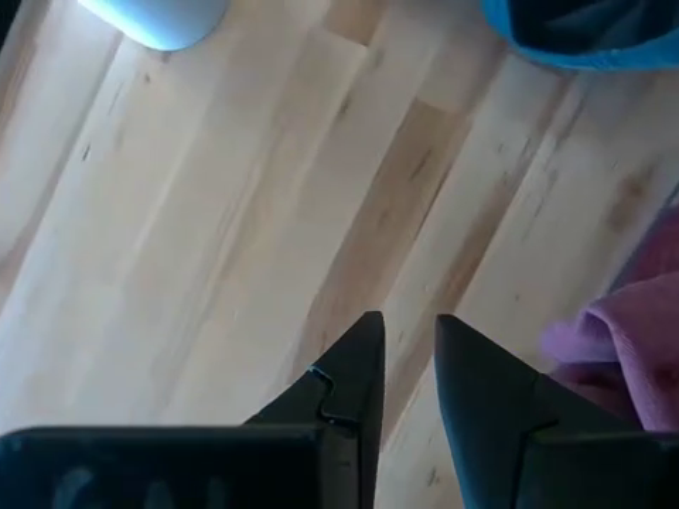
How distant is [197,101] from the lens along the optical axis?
13.49 inches

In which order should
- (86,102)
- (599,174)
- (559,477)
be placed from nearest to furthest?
(559,477), (599,174), (86,102)

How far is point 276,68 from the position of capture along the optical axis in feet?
1.07

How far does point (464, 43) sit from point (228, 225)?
0.668 ft

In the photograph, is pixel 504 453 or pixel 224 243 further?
pixel 224 243

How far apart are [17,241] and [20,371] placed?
0.338 ft

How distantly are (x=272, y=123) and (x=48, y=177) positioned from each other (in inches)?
7.39

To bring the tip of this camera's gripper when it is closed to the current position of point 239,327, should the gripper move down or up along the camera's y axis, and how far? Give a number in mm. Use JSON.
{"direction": "down", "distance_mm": 32}

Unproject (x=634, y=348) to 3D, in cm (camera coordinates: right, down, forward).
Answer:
(8.8, 2.8, 12.9)

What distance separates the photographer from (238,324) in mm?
333

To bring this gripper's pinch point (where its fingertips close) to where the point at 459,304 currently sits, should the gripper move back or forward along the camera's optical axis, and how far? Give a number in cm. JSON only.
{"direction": "forward", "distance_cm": 18.6}

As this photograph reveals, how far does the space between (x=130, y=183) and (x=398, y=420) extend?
0.26 metres

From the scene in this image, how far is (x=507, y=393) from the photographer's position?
2.62 inches

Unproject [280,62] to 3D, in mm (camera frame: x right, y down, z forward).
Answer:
(-41, -135, 327)

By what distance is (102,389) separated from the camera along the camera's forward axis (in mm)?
360

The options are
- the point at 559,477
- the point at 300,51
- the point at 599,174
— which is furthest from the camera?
the point at 300,51

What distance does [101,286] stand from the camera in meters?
0.36

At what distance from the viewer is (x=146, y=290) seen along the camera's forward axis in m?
0.35

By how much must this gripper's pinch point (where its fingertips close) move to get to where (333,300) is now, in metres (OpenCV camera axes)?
(-0.023, 0.011, 0.207)

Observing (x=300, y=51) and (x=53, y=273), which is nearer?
(x=300, y=51)

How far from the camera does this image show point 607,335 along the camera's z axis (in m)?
0.14

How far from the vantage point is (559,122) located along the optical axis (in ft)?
0.92

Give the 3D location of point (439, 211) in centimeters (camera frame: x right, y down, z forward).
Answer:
(6.6, -2.8, 29.8)

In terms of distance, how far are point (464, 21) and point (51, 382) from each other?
1.324 ft

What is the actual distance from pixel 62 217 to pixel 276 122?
0.19 metres

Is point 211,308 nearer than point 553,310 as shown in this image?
No

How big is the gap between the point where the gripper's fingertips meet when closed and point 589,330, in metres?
0.07
